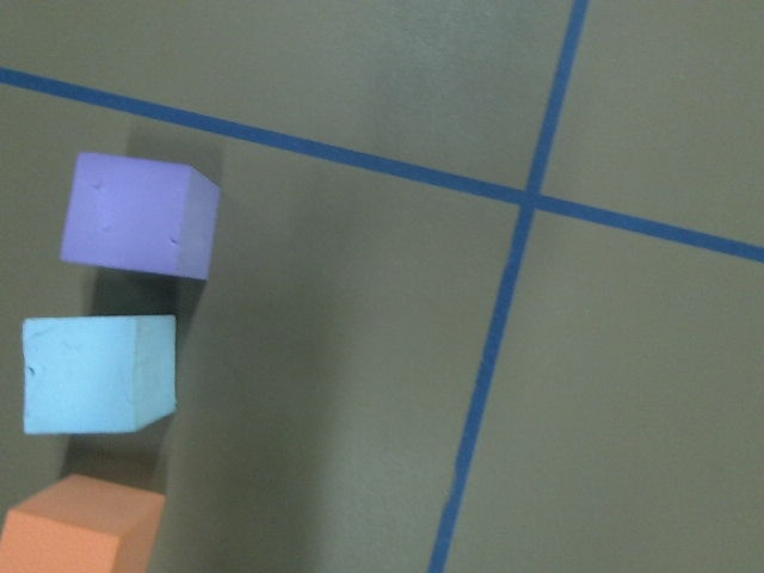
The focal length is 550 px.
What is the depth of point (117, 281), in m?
0.352
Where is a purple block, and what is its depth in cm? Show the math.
Pixel: (141, 214)
Endpoints: (70, 205), (214, 225)
Span in pixels = √((214 - 70)² + (225 - 205)²) = 145 px
Real span ≈ 7.9 cm
Depth = focal length × real span / span in pixels = 550 × 7.9 / 145 = 30.0 cm
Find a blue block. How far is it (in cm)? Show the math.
Pixel: (99, 373)
Endpoints: (26, 375), (174, 373)
Span in pixels = √((174 - 26)² + (375 - 373)²) = 148 px
Real span ≈ 8.0 cm
Depth = focal length × real span / span in pixels = 550 × 8.0 / 148 = 29.7 cm
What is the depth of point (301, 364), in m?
0.356
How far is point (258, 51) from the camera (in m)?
0.355
